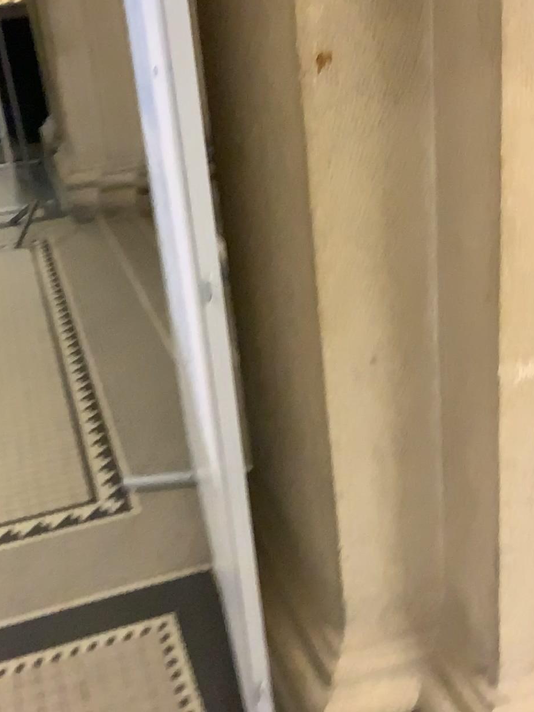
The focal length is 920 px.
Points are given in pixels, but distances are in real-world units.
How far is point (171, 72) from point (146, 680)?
1.39m

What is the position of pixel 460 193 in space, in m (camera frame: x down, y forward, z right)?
(-0.21, 1.20, 0.25)

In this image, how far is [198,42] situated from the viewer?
155cm

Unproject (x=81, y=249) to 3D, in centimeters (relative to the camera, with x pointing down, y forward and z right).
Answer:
(-54, 462, -94)

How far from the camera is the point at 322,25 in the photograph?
1.17 metres

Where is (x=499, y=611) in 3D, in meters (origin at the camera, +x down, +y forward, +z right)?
(0.38, 1.41, 0.35)

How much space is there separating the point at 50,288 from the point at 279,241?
2.90 meters

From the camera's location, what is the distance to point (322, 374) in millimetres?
1397

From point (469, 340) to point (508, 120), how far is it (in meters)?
0.32

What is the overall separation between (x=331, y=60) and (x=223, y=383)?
0.44 meters

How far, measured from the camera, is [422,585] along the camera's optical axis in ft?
5.19

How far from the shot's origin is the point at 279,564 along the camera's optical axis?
6.01 feet

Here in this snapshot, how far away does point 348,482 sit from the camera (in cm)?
147

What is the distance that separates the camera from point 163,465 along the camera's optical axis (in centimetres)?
270

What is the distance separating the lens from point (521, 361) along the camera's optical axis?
123 cm

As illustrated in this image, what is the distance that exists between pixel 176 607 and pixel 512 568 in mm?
973

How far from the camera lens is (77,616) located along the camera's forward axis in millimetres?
2129
